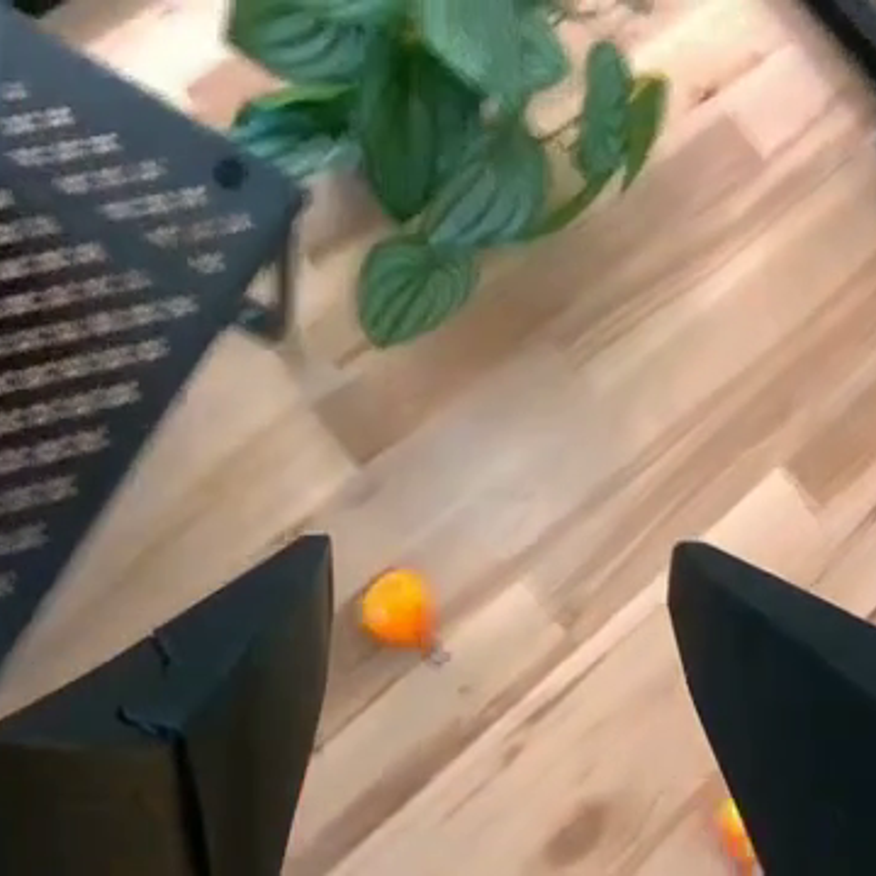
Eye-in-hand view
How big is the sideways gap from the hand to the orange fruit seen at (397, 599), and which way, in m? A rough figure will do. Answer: 0.02 metres to the left.
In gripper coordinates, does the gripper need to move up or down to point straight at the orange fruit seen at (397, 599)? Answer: Down.
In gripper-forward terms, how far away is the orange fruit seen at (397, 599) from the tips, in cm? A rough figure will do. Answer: 21 centimetres.
